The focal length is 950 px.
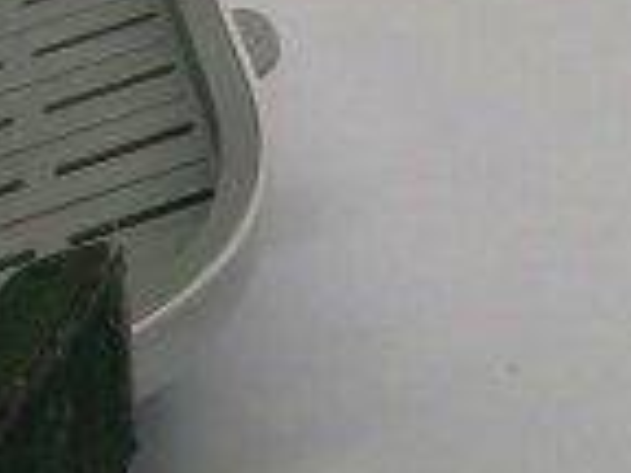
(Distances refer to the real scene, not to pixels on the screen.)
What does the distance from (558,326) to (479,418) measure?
3.1 cm

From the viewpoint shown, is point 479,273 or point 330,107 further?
point 330,107

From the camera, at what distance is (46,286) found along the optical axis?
90 mm

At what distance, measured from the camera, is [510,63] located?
260 mm

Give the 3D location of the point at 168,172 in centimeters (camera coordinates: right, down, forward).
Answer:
(-2.5, -1.1, 16.6)

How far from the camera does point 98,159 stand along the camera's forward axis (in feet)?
0.562

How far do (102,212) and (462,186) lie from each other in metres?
0.096

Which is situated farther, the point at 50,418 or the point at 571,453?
the point at 571,453

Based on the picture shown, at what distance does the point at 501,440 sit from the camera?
0.184 m

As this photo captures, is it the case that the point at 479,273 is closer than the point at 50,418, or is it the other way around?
the point at 50,418

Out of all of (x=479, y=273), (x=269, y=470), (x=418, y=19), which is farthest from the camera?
(x=418, y=19)

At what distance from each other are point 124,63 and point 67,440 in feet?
0.377

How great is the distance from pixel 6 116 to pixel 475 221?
0.105 m

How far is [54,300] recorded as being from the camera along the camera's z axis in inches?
3.44

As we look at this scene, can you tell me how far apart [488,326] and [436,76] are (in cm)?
8.0

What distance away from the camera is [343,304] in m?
0.201

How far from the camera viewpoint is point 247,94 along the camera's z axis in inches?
6.21

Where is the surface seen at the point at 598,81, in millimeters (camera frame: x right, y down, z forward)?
(77, -42, 259)

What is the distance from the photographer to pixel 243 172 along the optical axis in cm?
14.9

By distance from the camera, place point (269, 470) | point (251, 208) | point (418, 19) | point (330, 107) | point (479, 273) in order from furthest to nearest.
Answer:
point (418, 19) > point (330, 107) > point (479, 273) > point (269, 470) > point (251, 208)

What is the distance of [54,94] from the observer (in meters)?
0.181

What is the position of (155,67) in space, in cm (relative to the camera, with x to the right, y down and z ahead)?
(-3.0, -3.2, 18.0)
